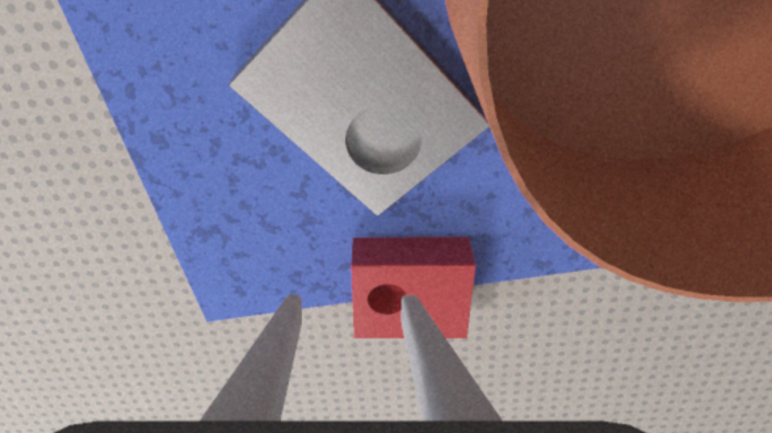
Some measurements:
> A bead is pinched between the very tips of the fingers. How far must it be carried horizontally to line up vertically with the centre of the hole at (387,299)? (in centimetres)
10.4 cm
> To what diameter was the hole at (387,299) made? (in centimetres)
2.2 cm
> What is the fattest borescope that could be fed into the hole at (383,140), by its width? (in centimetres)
3.6 cm
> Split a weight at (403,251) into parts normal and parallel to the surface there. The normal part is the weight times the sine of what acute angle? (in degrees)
0°
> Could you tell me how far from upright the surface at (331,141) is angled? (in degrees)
90°
